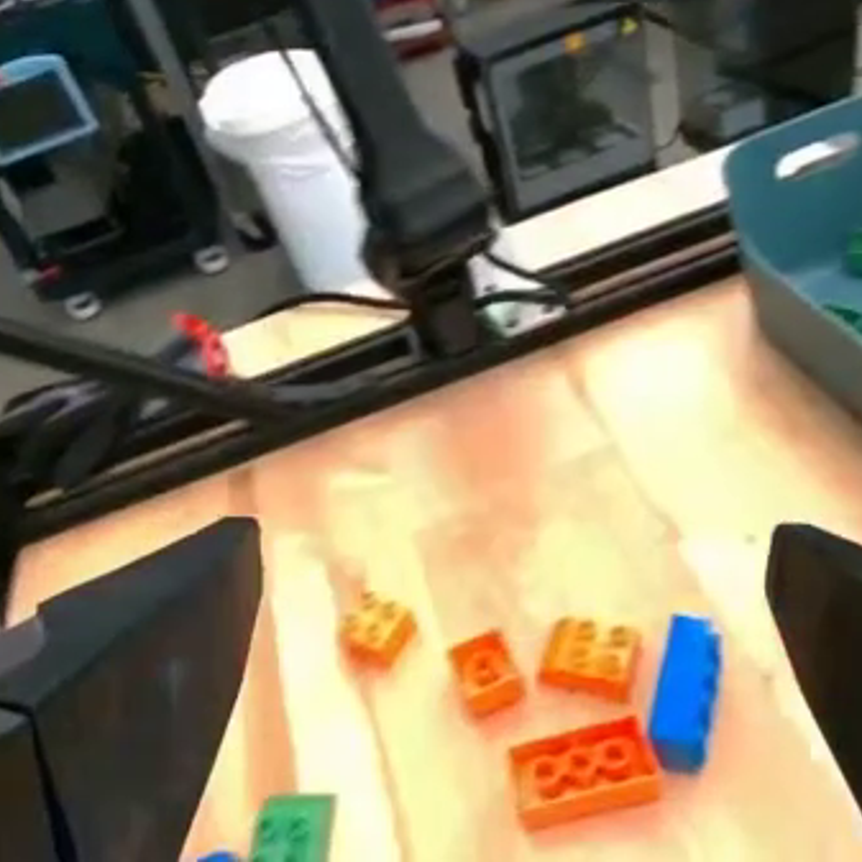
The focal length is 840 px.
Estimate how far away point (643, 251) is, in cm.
66.7
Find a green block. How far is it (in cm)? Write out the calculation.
Pixel: (297, 814)
Opposite edges: (257, 828), (331, 828)
Size in the image = 331 − 257 = 74 px
Real size ≈ 3.5 cm
Distance from the camera = focal length × real size ÷ size in the image = 840 × 3.5 ÷ 74 = 39.7 cm
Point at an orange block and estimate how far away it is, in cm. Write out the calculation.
Pixel: (581, 771)
Opposite edges: (515, 790), (654, 755)
Size in the image = √((654 − 515)² + (790 − 755)²) = 143 px
Real size ≈ 6.4 cm
Distance from the camera = focal length × real size ÷ size in the image = 840 × 6.4 ÷ 143 = 37.6 cm
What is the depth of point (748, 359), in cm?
56.9
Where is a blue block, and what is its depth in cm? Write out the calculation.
Pixel: (689, 671)
Opposite edges: (672, 768), (699, 617)
Size in the image = √((699 − 672)² + (768 − 617)²) = 153 px
Real size ≈ 6.9 cm
Distance from the camera = focal length × real size ÷ size in the image = 840 × 6.9 ÷ 153 = 37.9 cm
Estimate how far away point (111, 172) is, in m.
2.492
